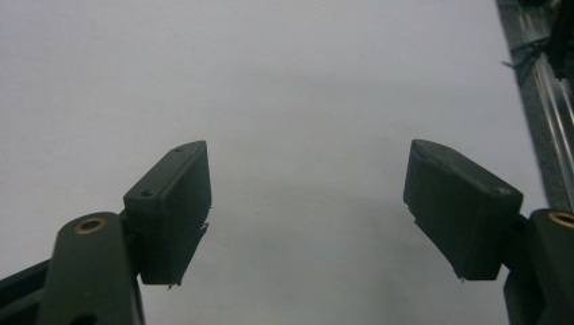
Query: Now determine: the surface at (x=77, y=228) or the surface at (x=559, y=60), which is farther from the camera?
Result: surface at (x=559, y=60)
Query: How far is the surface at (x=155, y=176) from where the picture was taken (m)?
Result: 0.076
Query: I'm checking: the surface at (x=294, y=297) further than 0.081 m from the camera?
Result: Yes.
